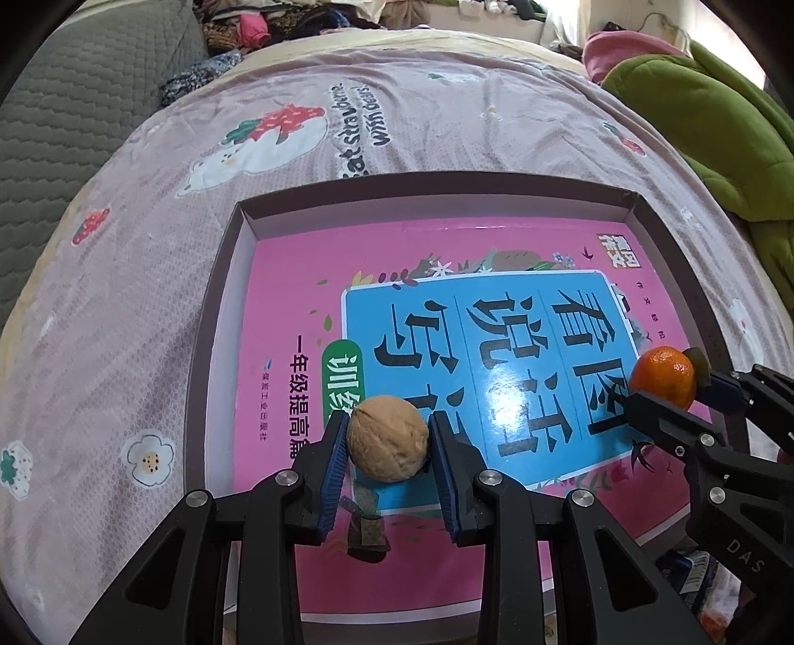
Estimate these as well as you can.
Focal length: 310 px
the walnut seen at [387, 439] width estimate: 2.8 cm
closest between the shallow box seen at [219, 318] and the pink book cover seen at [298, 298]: The shallow box
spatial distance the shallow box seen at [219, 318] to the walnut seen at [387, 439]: 10.4 cm
